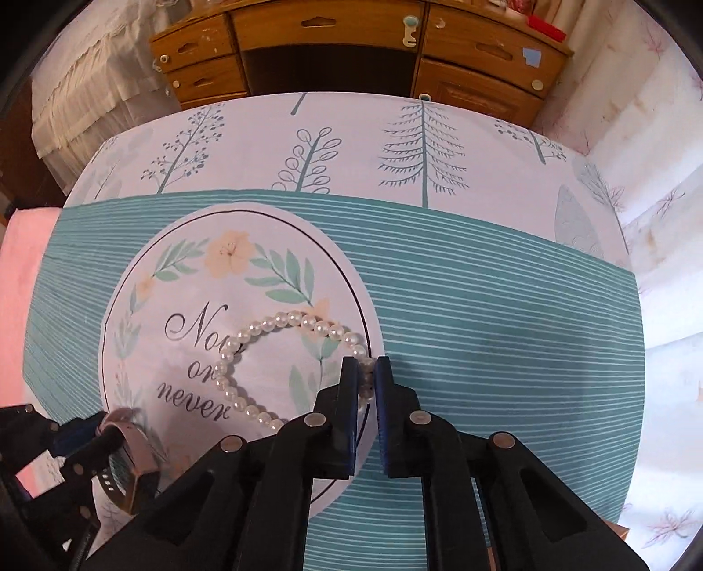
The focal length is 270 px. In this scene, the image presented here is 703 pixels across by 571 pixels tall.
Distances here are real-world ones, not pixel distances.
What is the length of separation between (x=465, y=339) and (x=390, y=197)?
0.094 meters

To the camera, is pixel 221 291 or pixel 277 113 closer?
pixel 221 291

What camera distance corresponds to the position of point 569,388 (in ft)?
0.405

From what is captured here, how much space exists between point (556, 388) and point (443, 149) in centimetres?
18.1

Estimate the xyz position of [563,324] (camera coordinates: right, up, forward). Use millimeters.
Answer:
(127, -14, 135)

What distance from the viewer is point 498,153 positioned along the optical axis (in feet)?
0.572

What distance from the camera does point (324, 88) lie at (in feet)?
1.923

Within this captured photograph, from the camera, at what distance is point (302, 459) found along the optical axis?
6.2 centimetres

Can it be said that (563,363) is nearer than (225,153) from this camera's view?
Yes

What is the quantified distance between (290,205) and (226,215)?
44 millimetres

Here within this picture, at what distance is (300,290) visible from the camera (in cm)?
13.7

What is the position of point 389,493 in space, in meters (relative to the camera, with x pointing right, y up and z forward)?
(0.013, -0.095, 0.109)

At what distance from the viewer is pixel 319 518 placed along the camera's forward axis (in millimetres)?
103

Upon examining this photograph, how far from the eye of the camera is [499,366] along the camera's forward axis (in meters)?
0.128

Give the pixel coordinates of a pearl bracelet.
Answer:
(281,360)

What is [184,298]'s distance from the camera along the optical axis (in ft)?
0.441

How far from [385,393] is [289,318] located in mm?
65

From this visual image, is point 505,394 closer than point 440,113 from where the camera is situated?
Yes
